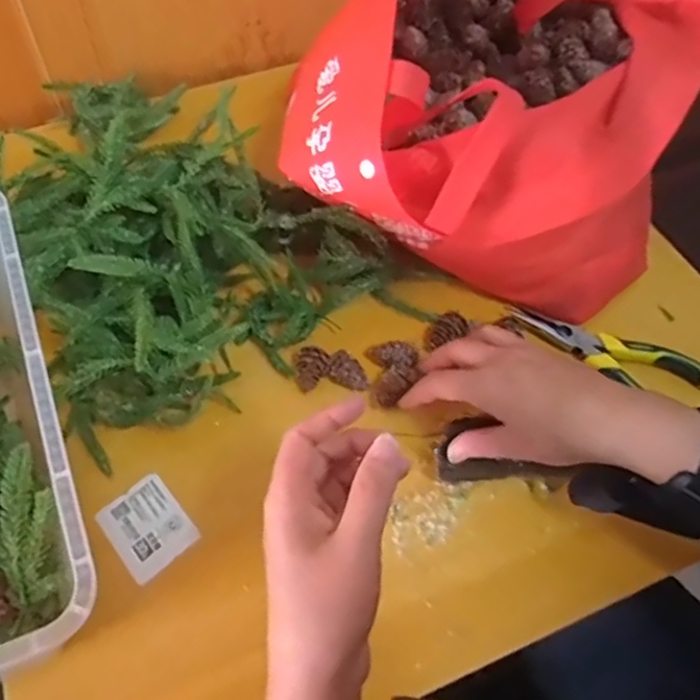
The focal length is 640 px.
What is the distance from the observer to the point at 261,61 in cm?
68.9

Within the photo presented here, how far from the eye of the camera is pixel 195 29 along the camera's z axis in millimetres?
623

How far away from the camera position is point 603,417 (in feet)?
1.245

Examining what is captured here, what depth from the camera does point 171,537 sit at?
1.430ft

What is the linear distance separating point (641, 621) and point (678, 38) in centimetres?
43.0

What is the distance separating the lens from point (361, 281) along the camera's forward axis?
513 mm

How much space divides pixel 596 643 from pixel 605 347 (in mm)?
210

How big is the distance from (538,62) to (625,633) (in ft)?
1.455

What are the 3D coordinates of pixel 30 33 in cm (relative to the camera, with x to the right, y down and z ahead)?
(-30.7, -30.3, 56.5)

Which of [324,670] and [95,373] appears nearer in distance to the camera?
[324,670]

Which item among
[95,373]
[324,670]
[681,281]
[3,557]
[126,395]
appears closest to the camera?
[324,670]

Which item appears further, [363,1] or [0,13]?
[0,13]

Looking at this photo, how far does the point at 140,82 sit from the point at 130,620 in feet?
1.719

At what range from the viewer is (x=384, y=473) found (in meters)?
0.312

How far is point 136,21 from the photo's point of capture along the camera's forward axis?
0.593m

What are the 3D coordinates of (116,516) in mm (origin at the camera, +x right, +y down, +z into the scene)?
(-160, 113, 439)

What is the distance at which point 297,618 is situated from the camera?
0.929ft

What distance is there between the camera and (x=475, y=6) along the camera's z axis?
22.68 inches

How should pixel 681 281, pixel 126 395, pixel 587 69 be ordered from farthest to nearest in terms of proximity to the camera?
pixel 681 281 → pixel 587 69 → pixel 126 395

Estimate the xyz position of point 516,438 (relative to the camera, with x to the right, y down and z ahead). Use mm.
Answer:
(99, 52, 406)

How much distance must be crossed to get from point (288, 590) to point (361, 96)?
29.1 centimetres

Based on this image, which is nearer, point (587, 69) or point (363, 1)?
point (363, 1)

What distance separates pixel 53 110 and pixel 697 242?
0.708 m
